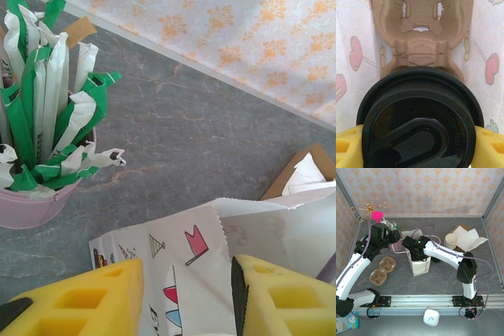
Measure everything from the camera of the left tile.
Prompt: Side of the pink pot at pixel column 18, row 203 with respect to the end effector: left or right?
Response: left

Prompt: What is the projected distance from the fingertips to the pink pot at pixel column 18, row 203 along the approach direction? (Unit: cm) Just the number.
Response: 10.9

